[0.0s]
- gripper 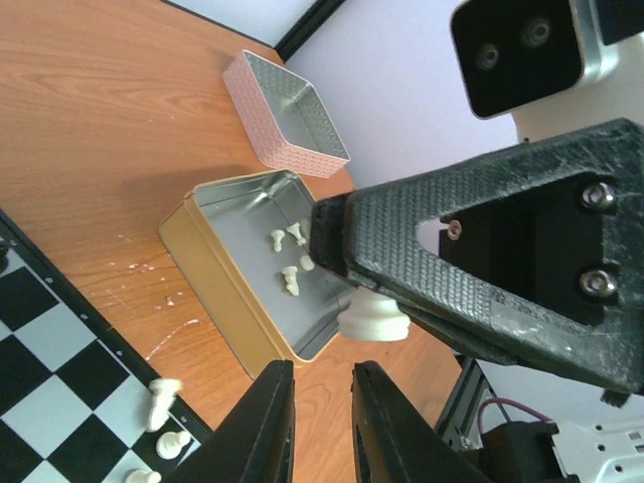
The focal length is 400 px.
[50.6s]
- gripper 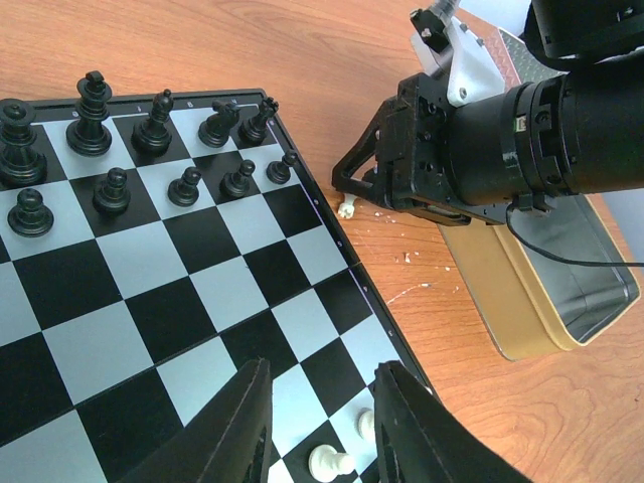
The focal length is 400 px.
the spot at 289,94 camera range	12.3 inches
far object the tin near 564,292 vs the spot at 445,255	the tin near 564,292
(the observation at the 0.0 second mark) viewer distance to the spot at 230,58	24.6 inches
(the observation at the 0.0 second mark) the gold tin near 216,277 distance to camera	13.1 inches
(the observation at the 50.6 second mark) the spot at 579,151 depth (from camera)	6.3 inches
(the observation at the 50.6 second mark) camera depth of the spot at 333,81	13.9 inches
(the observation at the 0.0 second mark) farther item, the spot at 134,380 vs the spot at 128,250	the spot at 128,250
